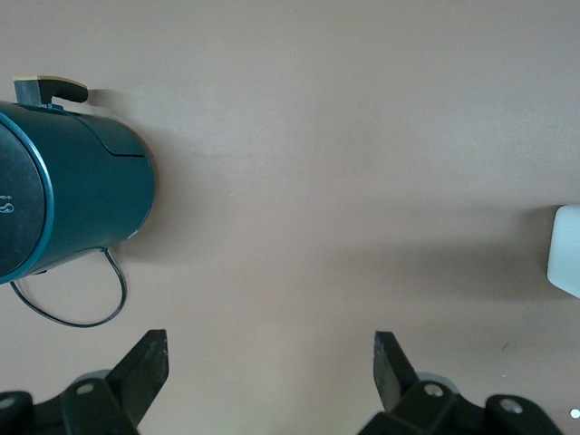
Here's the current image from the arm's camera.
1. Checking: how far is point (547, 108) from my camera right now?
57.1 centimetres.
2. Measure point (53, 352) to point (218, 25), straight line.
69.0 centimetres.
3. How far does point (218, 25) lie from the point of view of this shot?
58.0 centimetres.
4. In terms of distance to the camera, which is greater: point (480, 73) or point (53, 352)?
Point (53, 352).
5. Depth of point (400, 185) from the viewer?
60.3 centimetres.
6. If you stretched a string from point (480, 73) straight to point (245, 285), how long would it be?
54.0 centimetres.
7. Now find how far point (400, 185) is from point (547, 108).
26.7 centimetres.
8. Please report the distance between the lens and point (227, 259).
64.1 centimetres.
